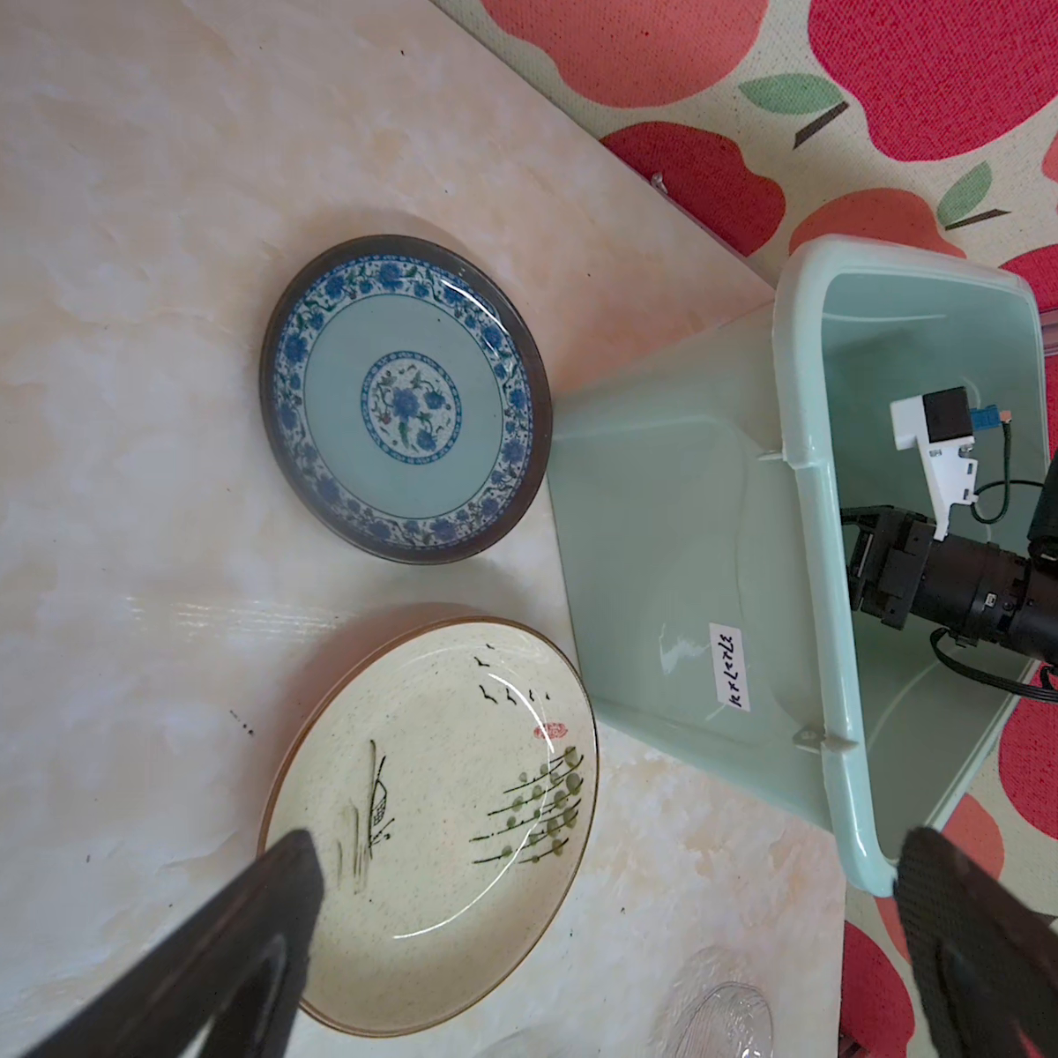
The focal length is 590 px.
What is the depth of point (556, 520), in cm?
36.6
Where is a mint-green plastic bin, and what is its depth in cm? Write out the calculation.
Pixel: (715, 457)
Edges: (752, 791), (828, 236)
Apparent size = sqrt((828 - 752)^2 + (791 - 236)^2) = 560 px
Real size: about 22.8 cm
Distance = focal length * real size / apparent size = 590 * 22.8 / 560 = 24.0 cm
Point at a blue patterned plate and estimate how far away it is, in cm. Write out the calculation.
Pixel: (404, 383)
Edges: (262, 399), (549, 399)
Apparent size = 549 - 262 = 287 px
Real size: about 14.8 cm
Distance = focal length * real size / apparent size = 590 * 14.8 / 287 = 30.4 cm
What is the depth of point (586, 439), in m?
0.328
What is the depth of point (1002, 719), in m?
0.351
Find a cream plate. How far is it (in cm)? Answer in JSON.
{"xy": [439, 769], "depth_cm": 31.4}
